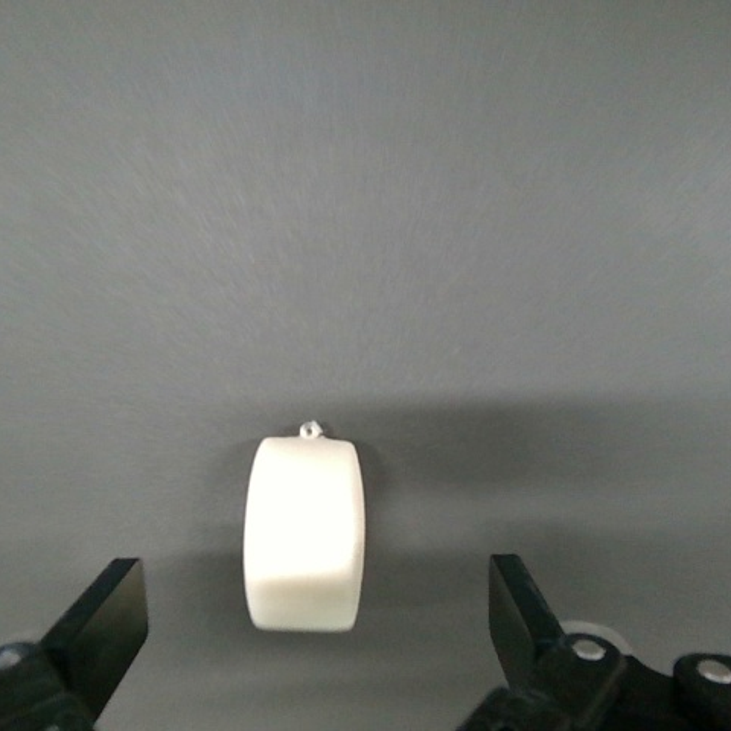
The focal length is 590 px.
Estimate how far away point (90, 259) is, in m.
0.205
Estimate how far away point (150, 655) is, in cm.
21.6
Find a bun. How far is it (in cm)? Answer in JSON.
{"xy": [302, 533], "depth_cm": 17.2}
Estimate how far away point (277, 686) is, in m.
0.217
